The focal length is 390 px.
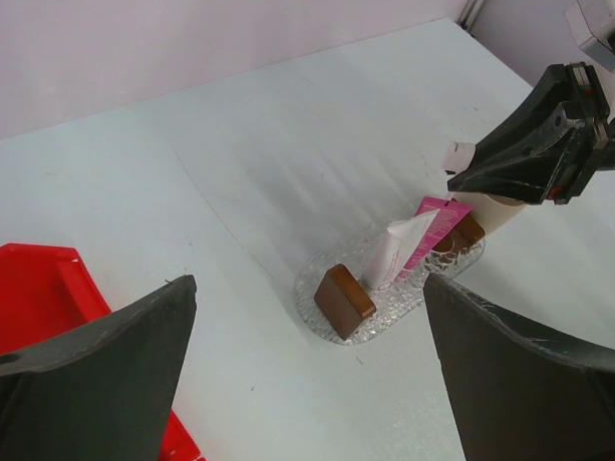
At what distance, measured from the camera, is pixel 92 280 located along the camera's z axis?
0.391 meters

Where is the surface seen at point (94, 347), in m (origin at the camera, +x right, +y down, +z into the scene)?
(-0.046, 0.025, 0.085)

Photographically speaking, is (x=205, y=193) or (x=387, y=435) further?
(x=205, y=193)

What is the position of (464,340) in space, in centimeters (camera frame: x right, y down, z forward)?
(4.5, 3.2, 11.2)

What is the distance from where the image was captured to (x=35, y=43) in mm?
436

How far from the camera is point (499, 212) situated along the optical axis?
439 mm

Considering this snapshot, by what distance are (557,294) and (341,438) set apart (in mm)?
346

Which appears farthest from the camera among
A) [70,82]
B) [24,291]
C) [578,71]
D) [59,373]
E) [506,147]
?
[70,82]

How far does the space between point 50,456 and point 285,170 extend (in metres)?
0.487

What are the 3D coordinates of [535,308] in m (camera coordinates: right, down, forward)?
(0.291, 0.099, 0.491)

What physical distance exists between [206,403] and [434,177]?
431 millimetres

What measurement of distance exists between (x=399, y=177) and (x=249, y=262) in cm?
25.7

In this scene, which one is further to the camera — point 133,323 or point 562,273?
point 562,273

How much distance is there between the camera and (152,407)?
0.362ft

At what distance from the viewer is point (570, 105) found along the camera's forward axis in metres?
0.269

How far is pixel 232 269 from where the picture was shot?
1.483 ft

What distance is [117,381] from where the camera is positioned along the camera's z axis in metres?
0.092

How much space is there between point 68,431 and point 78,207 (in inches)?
17.76

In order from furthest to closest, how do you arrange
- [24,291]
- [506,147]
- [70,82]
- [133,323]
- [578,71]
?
1. [70,82]
2. [24,291]
3. [506,147]
4. [578,71]
5. [133,323]

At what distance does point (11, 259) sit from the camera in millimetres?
350

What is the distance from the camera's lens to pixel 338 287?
1.229 feet

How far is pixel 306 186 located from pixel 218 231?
0.442 feet

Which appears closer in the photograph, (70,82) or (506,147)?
(506,147)
